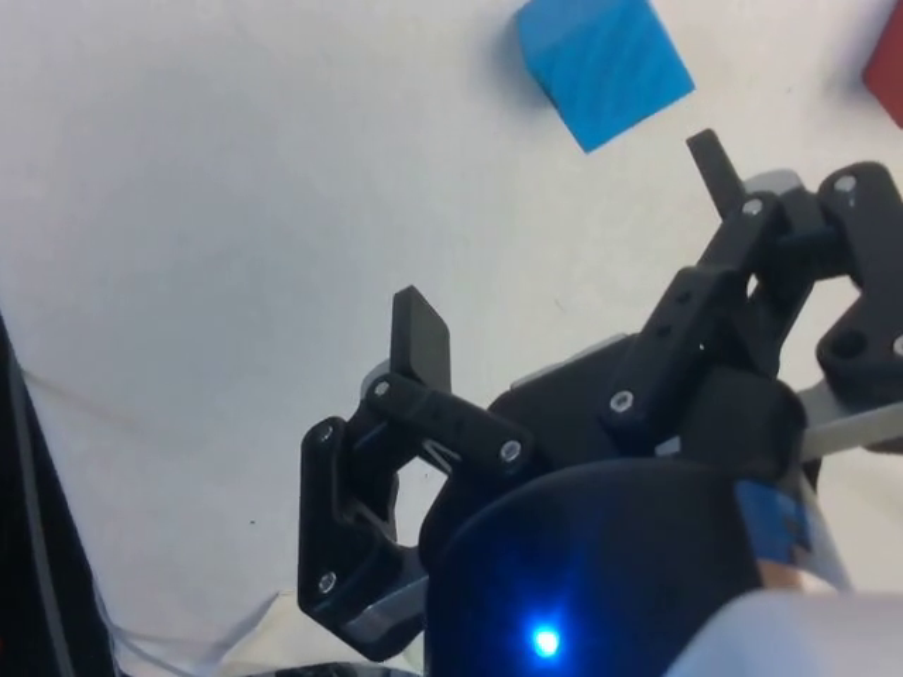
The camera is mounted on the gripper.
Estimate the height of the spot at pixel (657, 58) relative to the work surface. 5.3 cm.
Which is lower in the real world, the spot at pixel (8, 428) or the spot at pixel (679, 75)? The spot at pixel (8, 428).
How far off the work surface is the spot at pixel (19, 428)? 2.4 cm.
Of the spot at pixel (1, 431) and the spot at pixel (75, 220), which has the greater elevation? The spot at pixel (1, 431).
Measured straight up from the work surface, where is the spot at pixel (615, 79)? 5.3 cm.
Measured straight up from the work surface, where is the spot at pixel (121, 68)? 0.0 cm.
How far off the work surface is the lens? 37.0 cm.
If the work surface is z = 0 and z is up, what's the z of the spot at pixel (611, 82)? 5.3 cm.
